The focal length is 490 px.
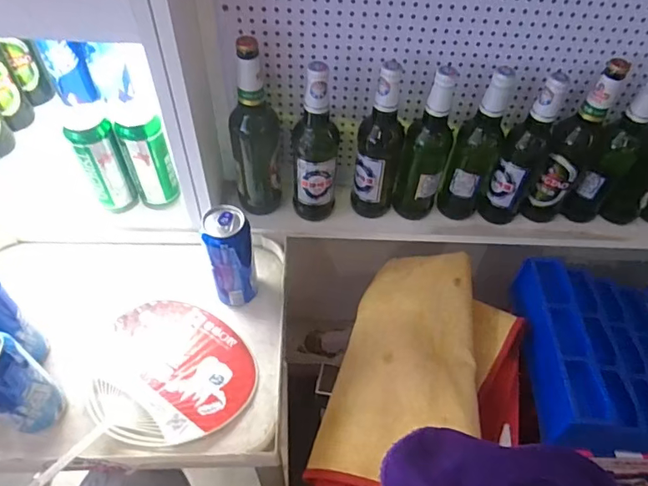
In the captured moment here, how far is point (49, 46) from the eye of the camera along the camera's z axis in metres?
0.86

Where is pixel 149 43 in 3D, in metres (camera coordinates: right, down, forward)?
(-0.192, -0.221, 0.552)

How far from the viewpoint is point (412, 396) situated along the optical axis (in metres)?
0.70

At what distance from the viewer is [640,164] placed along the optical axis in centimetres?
75.6

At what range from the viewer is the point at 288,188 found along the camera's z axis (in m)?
0.83

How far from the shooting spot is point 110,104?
3.181 feet

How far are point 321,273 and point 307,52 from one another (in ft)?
1.84

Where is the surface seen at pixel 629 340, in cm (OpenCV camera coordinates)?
(48.9, 15.6, 76.5)

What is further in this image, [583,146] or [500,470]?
[583,146]

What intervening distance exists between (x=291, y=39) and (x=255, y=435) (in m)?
0.53

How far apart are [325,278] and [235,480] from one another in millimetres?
459

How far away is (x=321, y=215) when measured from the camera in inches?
32.02

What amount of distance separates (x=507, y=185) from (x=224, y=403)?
0.53 metres

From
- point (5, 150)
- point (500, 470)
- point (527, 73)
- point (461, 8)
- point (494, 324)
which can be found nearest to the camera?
point (500, 470)

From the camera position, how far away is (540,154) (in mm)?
730

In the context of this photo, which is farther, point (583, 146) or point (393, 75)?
point (583, 146)

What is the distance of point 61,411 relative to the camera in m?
0.65

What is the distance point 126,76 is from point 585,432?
0.97 metres

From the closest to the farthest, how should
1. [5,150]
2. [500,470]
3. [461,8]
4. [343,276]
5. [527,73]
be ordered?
1. [500,470]
2. [461,8]
3. [527,73]
4. [5,150]
5. [343,276]

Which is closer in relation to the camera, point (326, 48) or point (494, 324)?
point (326, 48)

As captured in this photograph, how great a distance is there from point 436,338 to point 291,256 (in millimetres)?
441

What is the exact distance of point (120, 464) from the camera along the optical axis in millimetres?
618

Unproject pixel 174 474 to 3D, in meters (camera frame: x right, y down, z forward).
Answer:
(-0.206, 0.319, 0.686)
